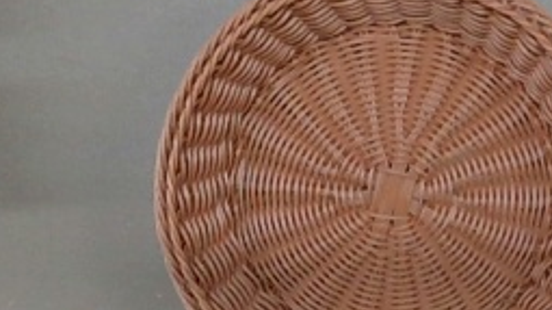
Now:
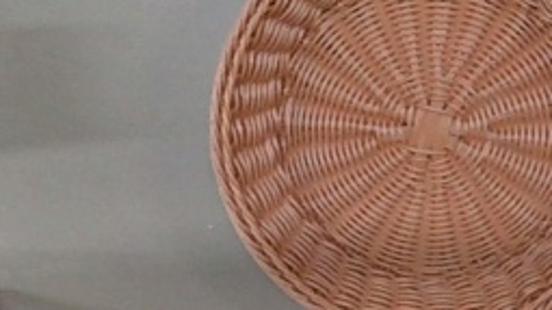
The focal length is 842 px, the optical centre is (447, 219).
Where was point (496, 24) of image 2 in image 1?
[462, 82]
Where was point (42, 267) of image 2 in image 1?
out of view
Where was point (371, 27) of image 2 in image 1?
[328, 85]
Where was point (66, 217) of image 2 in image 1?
[3, 287]
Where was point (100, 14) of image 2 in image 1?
[40, 71]
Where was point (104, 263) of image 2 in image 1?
out of view
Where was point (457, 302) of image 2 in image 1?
out of view
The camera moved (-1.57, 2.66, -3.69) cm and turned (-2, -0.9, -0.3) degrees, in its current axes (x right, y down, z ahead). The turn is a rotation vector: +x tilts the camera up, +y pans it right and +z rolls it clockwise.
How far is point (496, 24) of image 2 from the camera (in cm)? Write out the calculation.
Same point in image 1: (462, 82)
Lens distortion: small
Without the rotation = (462, 82) rotated by (2, 0.9, 0.3) degrees = (476, 52)
Disparity in y = 52 - 24 = 28 px
Pixels from centre = 52 - 219 = -167 px
Depth = (focal length * move down - pixels from centre * move ahead) / disparity = (842 * 2.66 - (-167) * (-3.69)) / 28 = (2239.72 - 616.23) / 28 = 1623.49 / 28 = 58.0 cm
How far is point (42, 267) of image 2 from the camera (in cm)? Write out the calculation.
Same point in image 1: out of view, so can't triangulate
Depth by eye ≈ 63.4 cm
